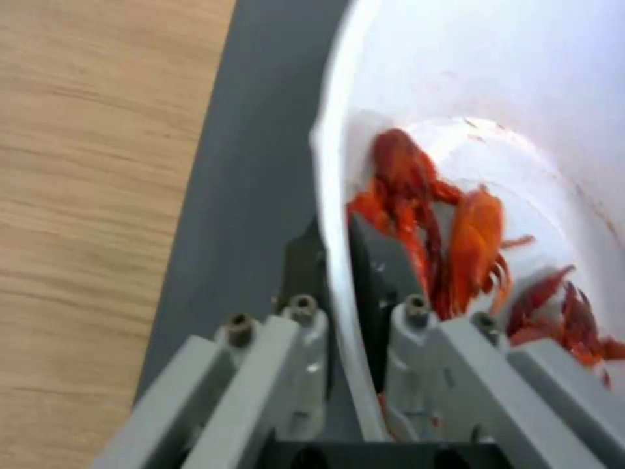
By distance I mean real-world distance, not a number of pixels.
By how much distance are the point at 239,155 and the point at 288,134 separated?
35 mm

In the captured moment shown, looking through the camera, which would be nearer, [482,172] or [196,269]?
[196,269]

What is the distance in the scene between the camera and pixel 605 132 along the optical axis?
191mm

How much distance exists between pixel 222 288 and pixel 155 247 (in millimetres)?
44

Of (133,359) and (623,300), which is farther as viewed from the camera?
(623,300)

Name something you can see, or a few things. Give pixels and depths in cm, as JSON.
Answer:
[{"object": "white bowl", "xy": [495, 98], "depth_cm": 20.9}, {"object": "red shells", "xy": [456, 241], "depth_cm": 17.8}]

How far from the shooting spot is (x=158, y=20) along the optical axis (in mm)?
239

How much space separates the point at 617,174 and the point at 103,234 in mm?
310

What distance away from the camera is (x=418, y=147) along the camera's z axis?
0.201 metres

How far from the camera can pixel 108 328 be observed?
0.165 metres

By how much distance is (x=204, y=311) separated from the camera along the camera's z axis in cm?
17.2

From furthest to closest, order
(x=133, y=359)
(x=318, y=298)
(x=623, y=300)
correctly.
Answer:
(x=623, y=300) → (x=133, y=359) → (x=318, y=298)

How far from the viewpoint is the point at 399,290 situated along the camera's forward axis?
101 mm

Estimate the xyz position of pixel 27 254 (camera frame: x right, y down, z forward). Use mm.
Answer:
(-158, 8, 173)

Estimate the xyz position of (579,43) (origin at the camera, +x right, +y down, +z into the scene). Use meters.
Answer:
(0.156, -0.084, 0.182)

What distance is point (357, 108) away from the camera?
180 mm

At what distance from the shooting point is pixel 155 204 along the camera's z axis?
19.0 cm

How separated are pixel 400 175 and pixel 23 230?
220 millimetres
